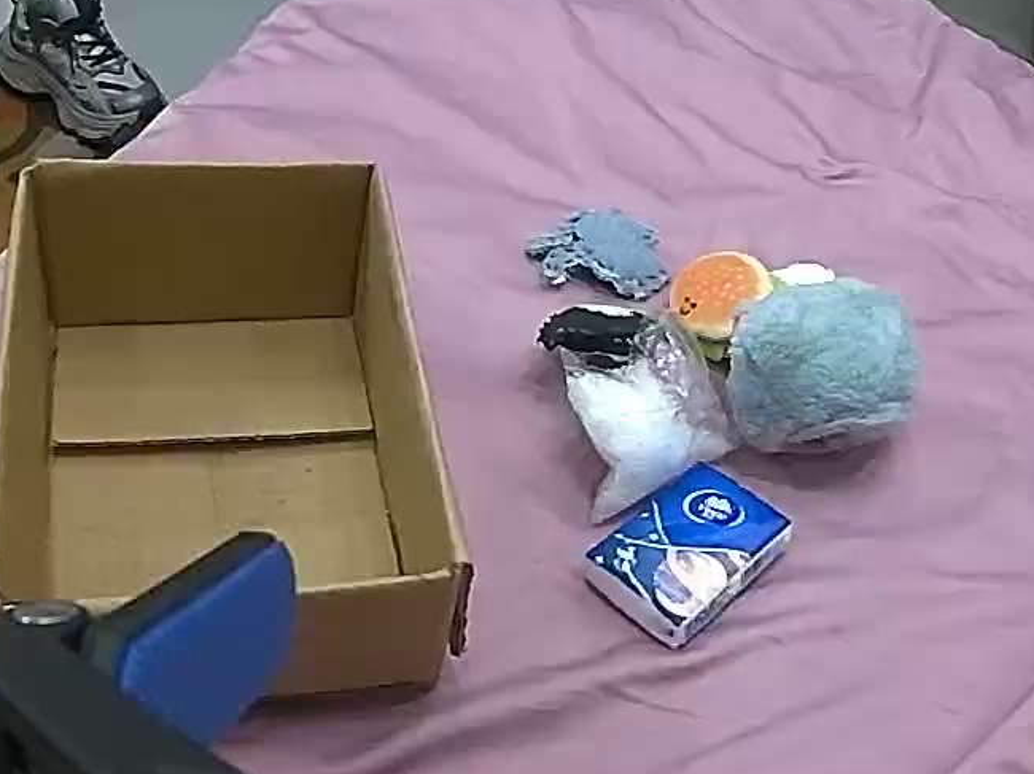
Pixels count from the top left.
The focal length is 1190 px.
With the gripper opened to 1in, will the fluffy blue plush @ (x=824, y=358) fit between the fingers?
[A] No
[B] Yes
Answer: [A] No
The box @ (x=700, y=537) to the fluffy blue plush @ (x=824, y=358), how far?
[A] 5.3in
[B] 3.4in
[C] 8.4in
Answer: [B] 3.4in
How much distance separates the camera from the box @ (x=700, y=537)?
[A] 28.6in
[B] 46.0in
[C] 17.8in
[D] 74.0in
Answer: [C] 17.8in
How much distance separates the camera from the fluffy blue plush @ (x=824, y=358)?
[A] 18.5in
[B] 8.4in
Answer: [A] 18.5in
